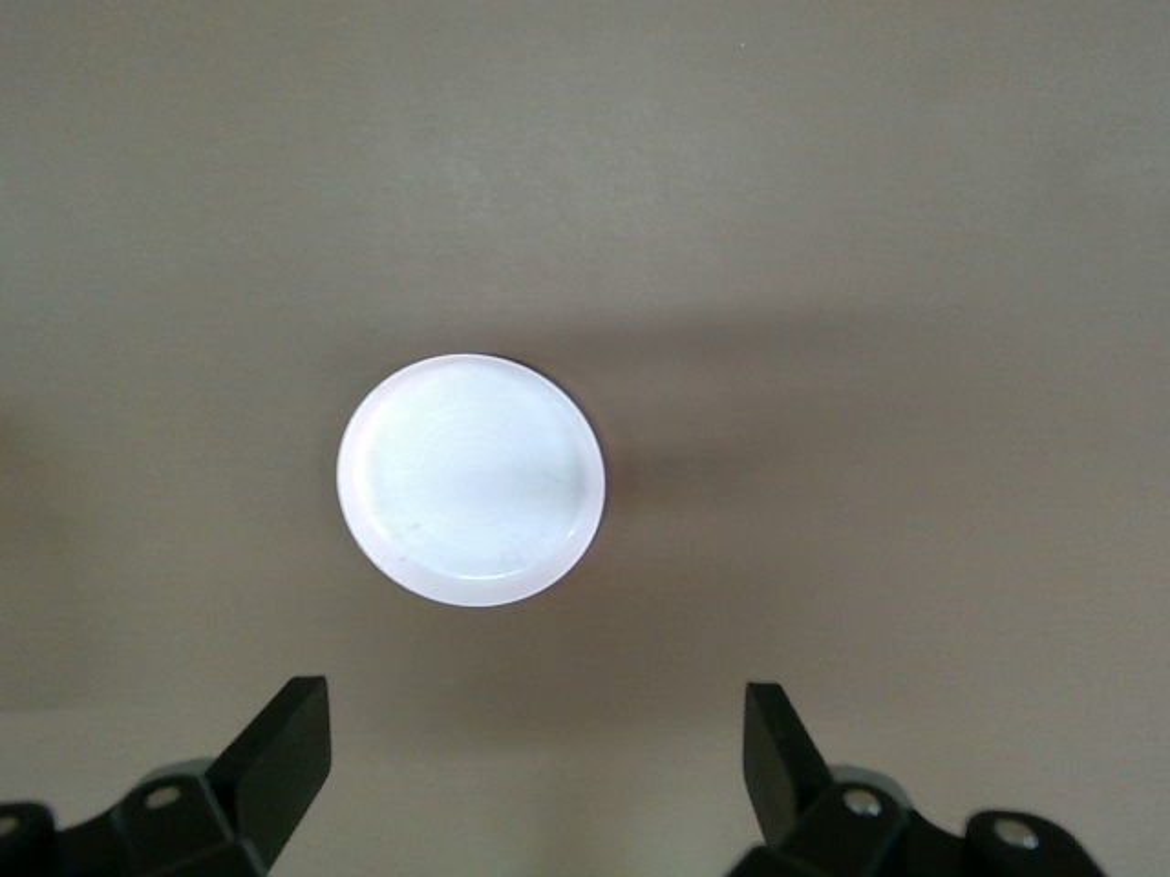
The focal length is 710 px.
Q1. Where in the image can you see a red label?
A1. Red label not visible

